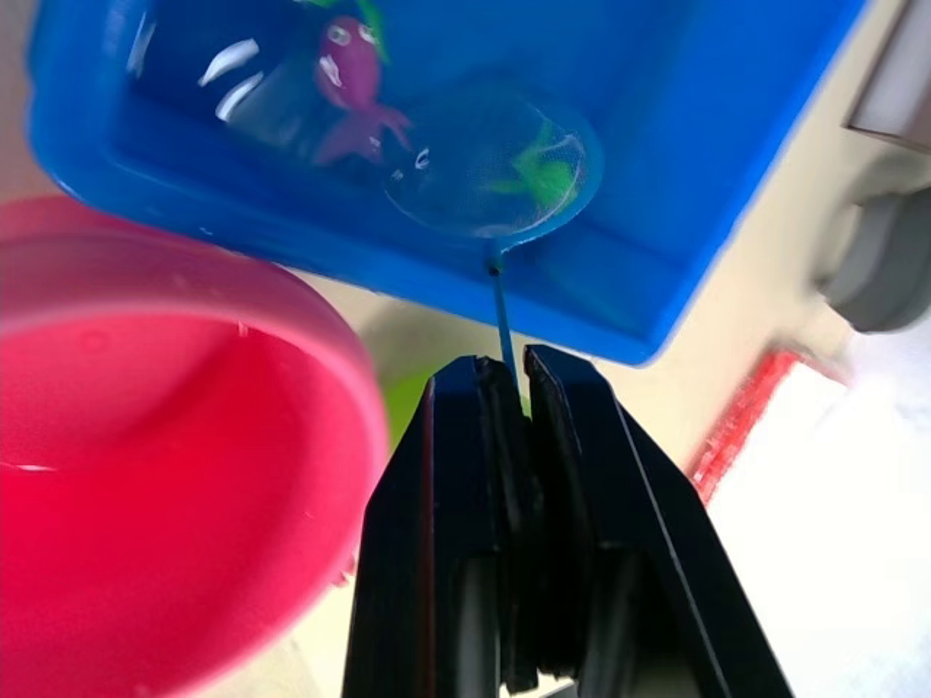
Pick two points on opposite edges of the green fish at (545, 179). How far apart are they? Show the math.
Real span: about 2.3 cm
Edge pixels: (518, 155), (571, 203)
Apparent span = sqrt((571 - 518)^2 + (203 - 155)^2) = 72 px
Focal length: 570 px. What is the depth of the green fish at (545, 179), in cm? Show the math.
Distance from the camera = focal length * real span / apparent span = 570 * 2.3 / 72 = 18.2 cm
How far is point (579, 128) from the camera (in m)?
0.187
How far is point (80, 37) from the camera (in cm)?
8.3
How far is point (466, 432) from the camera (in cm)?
6.7
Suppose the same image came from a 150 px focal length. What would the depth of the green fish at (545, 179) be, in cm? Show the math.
Distance from the camera = focal length * real span / apparent span = 150 * 2.3 / 72 = 4.8 cm
